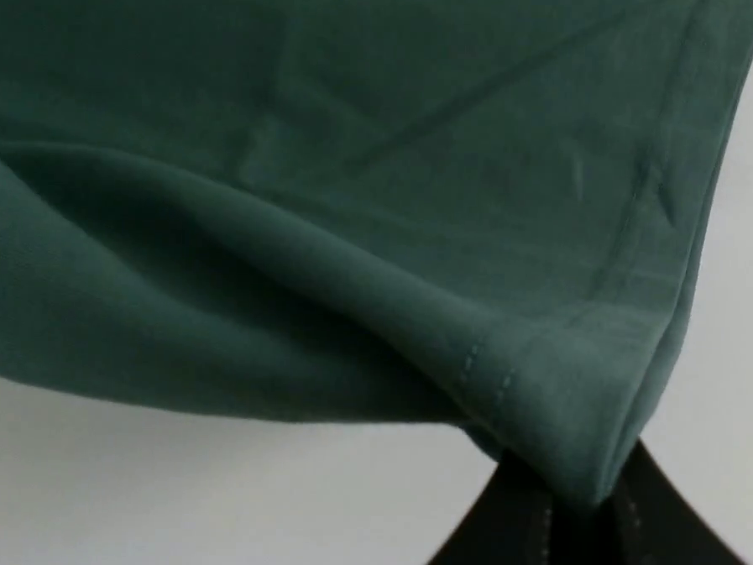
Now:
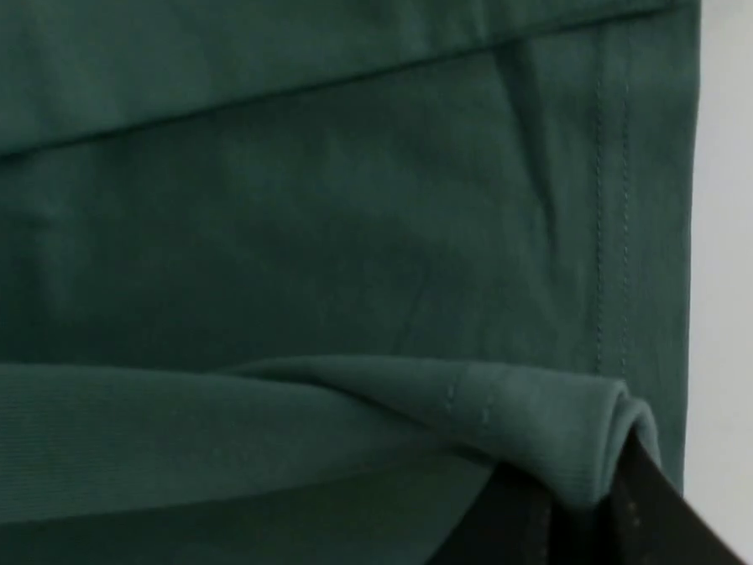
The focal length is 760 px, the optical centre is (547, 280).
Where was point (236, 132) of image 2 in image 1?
out of view
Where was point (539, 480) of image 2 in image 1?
on the gripper
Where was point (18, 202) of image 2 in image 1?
out of view
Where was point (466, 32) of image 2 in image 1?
out of view
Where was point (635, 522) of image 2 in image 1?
on the gripper
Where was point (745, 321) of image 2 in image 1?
out of view
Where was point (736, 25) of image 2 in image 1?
out of view
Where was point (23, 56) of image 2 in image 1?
out of view
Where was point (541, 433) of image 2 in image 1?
on the gripper
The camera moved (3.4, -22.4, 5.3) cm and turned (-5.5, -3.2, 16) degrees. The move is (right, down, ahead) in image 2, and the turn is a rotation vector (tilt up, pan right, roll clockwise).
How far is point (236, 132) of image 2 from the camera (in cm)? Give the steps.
Same point in image 1: out of view, so can't triangulate
Depth by eye ≈ 16.9 cm
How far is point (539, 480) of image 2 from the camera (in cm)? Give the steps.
Same point in image 1: it moves with the camera, so can't triangulate
Depth by eye ≈ 9.4 cm
